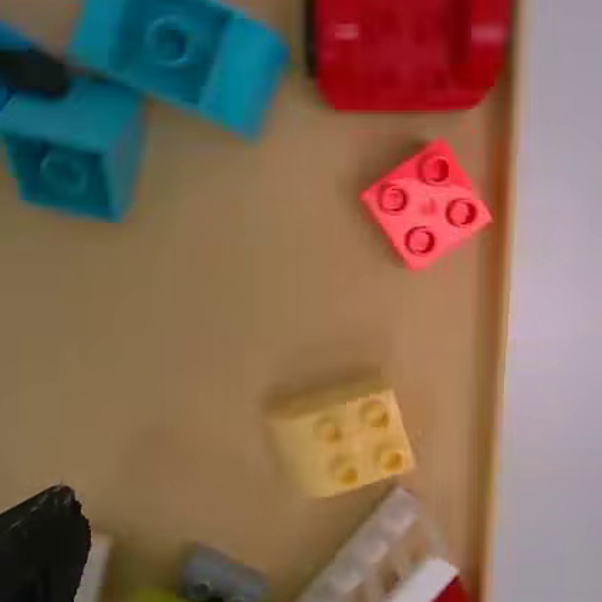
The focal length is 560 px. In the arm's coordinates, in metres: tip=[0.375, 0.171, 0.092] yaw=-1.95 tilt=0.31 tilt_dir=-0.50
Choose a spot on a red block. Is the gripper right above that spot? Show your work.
Red block: at (429, 203)
Where the gripper would land: (338, 365)
Error right in the image ≈ 0.031 m
Error up in the image ≈ 0.058 m
Image right, in the arm's axes = (cos(yaw), sin(yaw)) = (cos(-1.95), sin(-1.95)) = (-0.370, -0.929)
Image up, in the arm's axes = (-sin(yaw), cos(yaw)) = (0.929, -0.370)
Move = error right * image right + error up * image up = 0.031 * (-0.370, -0.929) + 0.058 * (0.929, -0.370) = (0.042, -0.050) m
Target = tip + move = (0.375, 0.171) + (0.042, -0.050) = (0.417, 0.121) m
Distance to move = sqrt(0.042^2 + (-0.050)^2) = 0.065 m
Lined up (within 0.02 m)? 0.065 >= 0.02, so no
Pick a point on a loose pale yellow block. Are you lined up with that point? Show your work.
Loose pale yellow block: at (344, 438)
Where the gripper would land: (338, 365)
Error right in the image ≈ 0.001 m
Error up in the image ≈ -0.022 m
Image right, in the arm's axes = (cos(yaw), sin(yaw)) = (cos(-1.95), sin(-1.95)) = (-0.370, -0.929)
Image up, in the arm's axes = (-sin(yaw), cos(yaw)) = (0.929, -0.370)
Move = error right * image right + error up * image up = 0.001 * (-0.370, -0.929) + (-0.022) * (0.929, -0.370) = (-0.021, 0.007) m
Target = tip + move = (0.375, 0.171) + (-0.021, 0.007) = (0.354, 0.178) m
Distance to move = sqrt((-0.021)^2 + 0.007^2) = 0.022 m
Lined up (within 0.02 m)? 0.022 >= 0.02, so no
